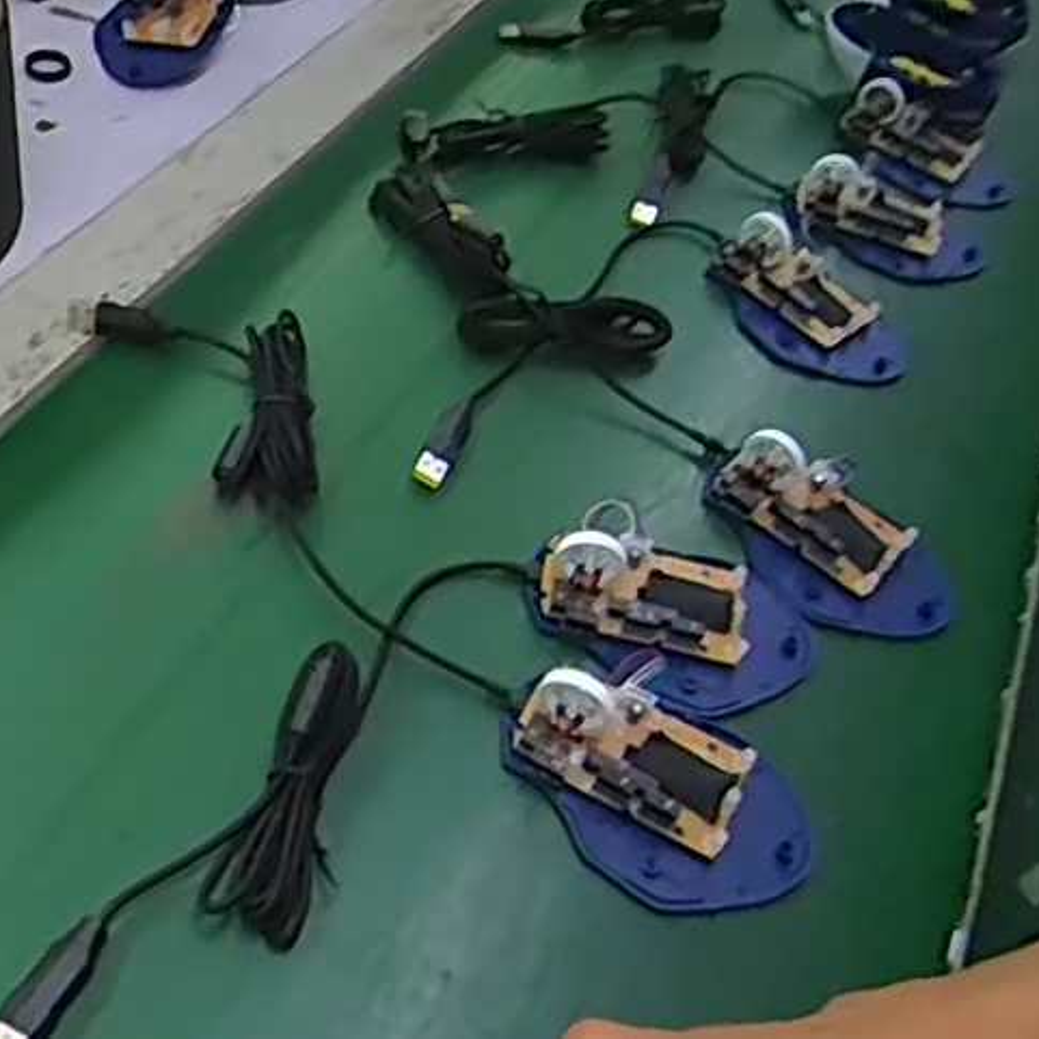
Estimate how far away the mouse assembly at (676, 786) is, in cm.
40.9
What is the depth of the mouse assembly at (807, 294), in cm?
58.9
